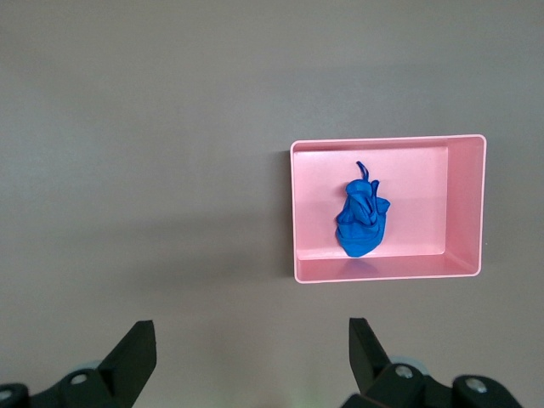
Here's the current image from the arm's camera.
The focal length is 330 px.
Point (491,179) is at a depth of 0.62m.
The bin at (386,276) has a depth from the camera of 0.55m.
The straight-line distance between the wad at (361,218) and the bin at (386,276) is 0.11m.
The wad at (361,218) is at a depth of 0.58m.
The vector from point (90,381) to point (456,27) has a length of 0.72m.
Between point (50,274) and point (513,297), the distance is 0.93m.
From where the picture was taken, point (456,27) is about 0.59m away.
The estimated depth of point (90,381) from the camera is 0.10m.
